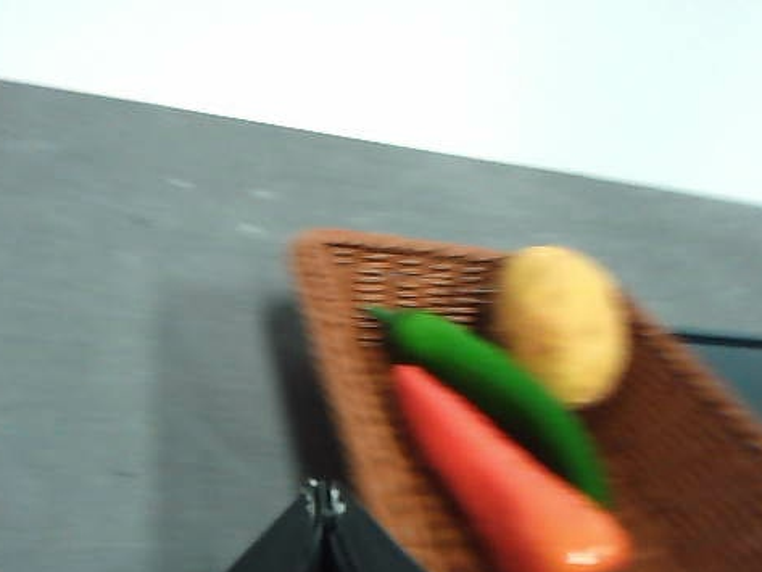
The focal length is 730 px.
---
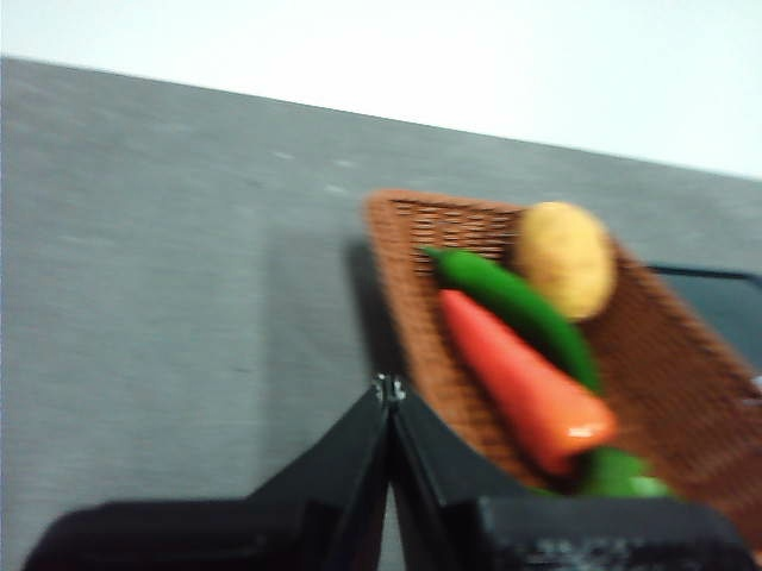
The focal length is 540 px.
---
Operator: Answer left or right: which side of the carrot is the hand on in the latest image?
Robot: left
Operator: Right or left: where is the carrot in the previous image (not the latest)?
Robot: right
